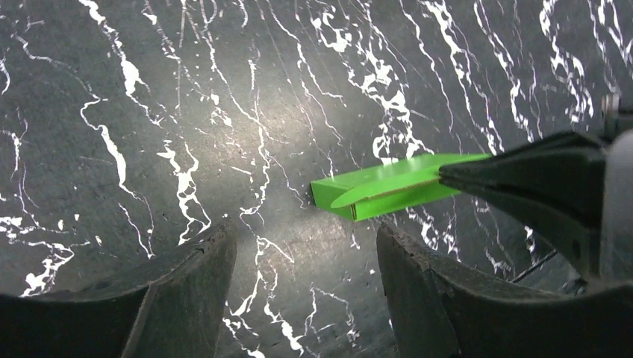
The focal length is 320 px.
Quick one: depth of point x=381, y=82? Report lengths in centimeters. 32.9 cm.
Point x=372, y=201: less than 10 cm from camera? No.
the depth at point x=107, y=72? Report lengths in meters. 0.256 m.
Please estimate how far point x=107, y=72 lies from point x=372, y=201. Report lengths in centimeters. 23.2 cm.
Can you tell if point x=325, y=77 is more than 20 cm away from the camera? Yes.
